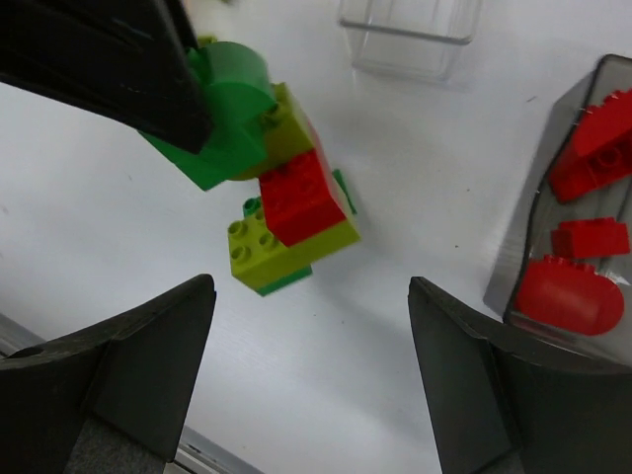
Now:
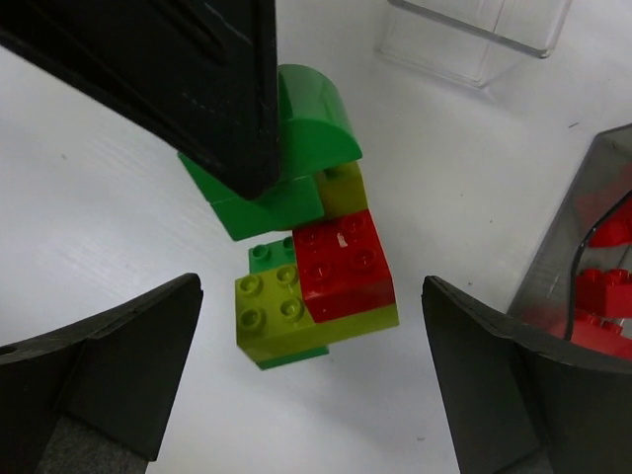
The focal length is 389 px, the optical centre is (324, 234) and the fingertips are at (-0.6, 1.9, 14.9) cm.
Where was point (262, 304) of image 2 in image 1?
[246, 241]
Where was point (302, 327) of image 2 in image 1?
[277, 252]
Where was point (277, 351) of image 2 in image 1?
[268, 278]
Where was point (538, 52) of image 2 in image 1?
[463, 40]
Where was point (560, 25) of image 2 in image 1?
[477, 17]
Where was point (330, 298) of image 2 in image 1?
[288, 222]
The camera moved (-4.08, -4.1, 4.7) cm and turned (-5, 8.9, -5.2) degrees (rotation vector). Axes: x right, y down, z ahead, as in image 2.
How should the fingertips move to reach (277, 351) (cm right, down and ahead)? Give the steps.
Match in image 1: (268, 278)
Lens distortion: small
With the camera's turn undone = (268, 278) rotated by (5, -8.9, 5.2) degrees = (203, 237)
Shift in y = 237 − 351 = -114 px
Pixels from centre = 237 − 234 = 3 px
Depth = (focal length × move down − pixels from centre × move ahead) ÷ shift = (389 × (-4.1) − 3 × 4.7) ÷ (-114) = (-1594.9 − 14.1) ÷ (-114) = -1609 ÷ (-114) = 14.1 cm
Right of the camera = (x − centre x) × depth ÷ focal length = (277 − 324) × 14.1 ÷ 389 = -1.7 cm
Down from the camera = (y − centre y) × depth ÷ focal length = (351 − 234) × 14.1 ÷ 389 = 4.2 cm
Offset = (right, down, depth) − fingertips = (-1.7, 4.2, 14.1) − (-0.6, 1.9, 14.9) = (-1.1, 2.3, -0.8) cm
Between the fingers? yes
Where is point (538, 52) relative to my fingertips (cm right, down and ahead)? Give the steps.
Match in image 1: (463, 40)
Lens distortion: small
With the camera's turn undone = (463, 40) rotated by (5, -8.9, 5.2) degrees = (421, 17)
Shift in x = 421 − 538 = -117 px
Pixels from centre = 421 − 324 = 97 px
Depth = (focal length × move right − pixels from centre × move ahead) ÷ shift = (389 × (-4.08) − 97 × 4.7) ÷ (-117) = (-1587.12 − 455.9) ÷ (-117) = -2043.02 ÷ (-117) = 17.5 cm
Right of the camera ≈ 9.8 cm
Down from the camera ≈ -8.3 cm
Offset = (right, down, depth) − fingertips = (9.8, -8.3, 17.5) − (-0.6, 1.9, 14.9) = (10.4, -10.2, 2.6) cm
Between the fingers? no
